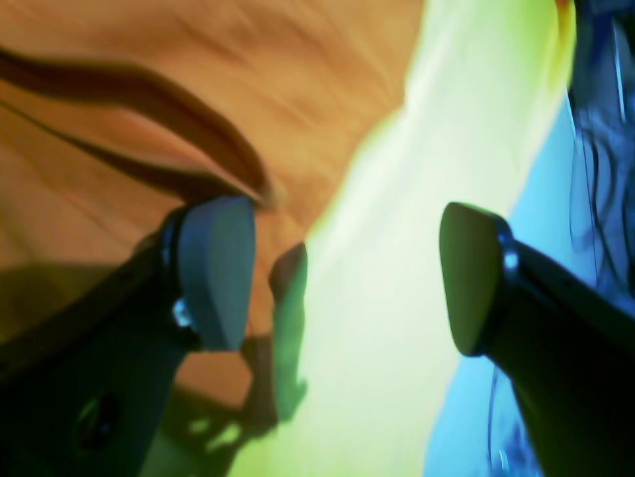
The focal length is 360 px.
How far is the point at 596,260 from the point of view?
25.39 inches

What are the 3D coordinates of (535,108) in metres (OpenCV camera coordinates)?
(0.245, -0.145, 0.390)

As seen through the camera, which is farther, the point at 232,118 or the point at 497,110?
the point at 497,110

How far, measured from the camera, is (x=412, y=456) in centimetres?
28.8

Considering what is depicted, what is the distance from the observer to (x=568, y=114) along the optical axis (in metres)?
0.470

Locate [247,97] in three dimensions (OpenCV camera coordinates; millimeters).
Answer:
(-30, -62, 161)

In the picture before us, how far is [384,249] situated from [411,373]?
0.109m

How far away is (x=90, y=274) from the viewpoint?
13.0 cm

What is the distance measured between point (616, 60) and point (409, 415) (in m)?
0.516

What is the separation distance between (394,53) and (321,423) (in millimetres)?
229

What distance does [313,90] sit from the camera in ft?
0.602

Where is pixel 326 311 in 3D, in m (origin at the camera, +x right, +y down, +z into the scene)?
(0.006, 0.042, 0.208)

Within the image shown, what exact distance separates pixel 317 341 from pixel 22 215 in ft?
0.469

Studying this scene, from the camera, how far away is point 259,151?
167mm

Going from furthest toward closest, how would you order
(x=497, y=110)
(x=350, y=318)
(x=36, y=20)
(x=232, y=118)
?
1. (x=497, y=110)
2. (x=350, y=318)
3. (x=232, y=118)
4. (x=36, y=20)

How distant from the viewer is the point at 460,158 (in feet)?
0.954

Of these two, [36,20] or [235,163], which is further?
[235,163]

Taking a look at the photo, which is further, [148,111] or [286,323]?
[286,323]

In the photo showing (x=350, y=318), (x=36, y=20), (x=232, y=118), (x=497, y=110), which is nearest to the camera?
(x=36, y=20)

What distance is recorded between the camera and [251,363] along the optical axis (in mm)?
178

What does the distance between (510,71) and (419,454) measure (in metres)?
0.360

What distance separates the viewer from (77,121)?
0.408 feet

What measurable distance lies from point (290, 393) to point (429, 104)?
0.210m
